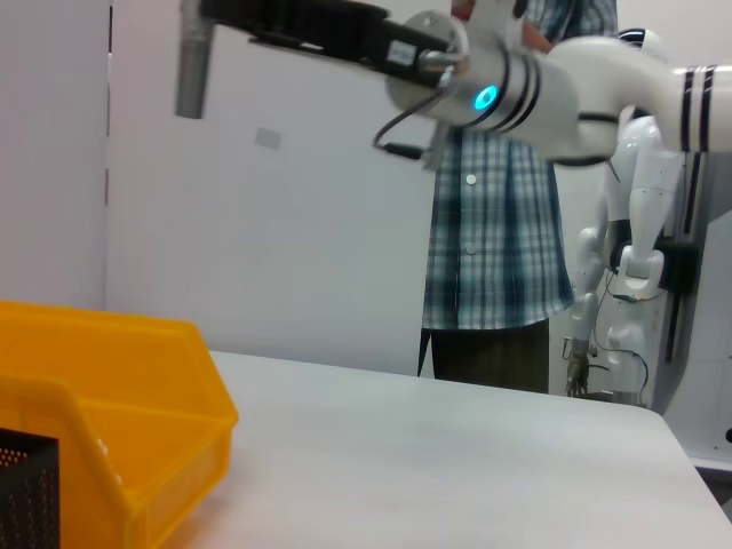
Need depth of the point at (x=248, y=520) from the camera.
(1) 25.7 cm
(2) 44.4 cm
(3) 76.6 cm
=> 2
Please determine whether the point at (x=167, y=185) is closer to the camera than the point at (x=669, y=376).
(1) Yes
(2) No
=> 1
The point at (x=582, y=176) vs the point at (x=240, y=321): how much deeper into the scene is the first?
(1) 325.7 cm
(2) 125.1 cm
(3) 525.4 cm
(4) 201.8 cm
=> 2
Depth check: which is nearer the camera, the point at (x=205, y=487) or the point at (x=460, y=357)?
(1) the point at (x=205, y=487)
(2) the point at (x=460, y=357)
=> 1
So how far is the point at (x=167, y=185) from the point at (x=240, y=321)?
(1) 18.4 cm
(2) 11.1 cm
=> 1
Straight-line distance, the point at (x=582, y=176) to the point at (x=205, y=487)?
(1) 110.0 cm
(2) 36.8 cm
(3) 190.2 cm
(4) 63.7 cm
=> 3
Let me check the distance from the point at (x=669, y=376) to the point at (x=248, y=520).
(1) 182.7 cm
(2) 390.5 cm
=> 1
